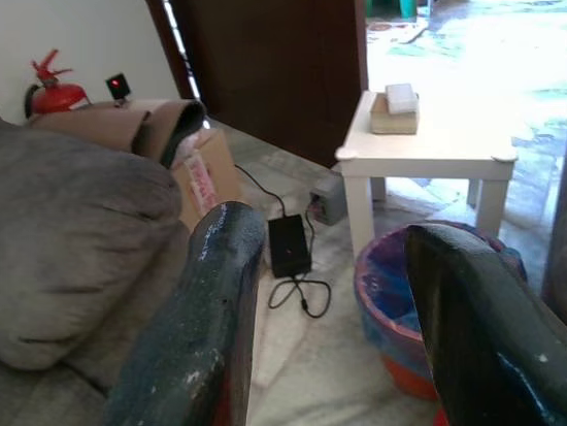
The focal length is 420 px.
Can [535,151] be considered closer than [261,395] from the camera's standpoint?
No

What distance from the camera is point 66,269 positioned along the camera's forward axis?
18.28 inches

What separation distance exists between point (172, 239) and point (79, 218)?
142mm

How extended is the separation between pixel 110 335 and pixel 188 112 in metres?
0.416

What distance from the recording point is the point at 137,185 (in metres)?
0.531

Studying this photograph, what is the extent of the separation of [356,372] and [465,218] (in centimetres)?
56.0

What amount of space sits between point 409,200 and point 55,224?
1.004 metres

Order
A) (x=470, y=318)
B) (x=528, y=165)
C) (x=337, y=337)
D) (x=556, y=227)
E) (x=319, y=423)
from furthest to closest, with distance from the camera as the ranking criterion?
(x=528, y=165)
(x=337, y=337)
(x=319, y=423)
(x=556, y=227)
(x=470, y=318)

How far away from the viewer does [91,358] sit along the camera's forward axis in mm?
540

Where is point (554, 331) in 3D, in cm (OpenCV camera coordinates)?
(4.0, 1.8, 6.0)

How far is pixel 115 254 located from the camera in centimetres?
48.9

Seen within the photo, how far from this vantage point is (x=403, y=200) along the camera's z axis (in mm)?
1257

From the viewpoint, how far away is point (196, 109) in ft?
2.550

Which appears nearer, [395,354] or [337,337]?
[395,354]

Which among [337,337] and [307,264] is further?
[307,264]

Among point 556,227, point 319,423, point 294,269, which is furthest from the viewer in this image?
point 294,269

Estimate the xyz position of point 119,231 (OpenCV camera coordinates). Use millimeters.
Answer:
(-191, 21, 493)

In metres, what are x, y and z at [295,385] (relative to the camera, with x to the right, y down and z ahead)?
(0.026, 0.367, 0.887)

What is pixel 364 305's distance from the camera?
688mm

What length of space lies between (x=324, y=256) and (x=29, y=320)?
0.799m

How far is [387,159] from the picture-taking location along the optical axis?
85.0 centimetres

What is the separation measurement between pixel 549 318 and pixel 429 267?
1.10 inches

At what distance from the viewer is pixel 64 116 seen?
0.859 metres
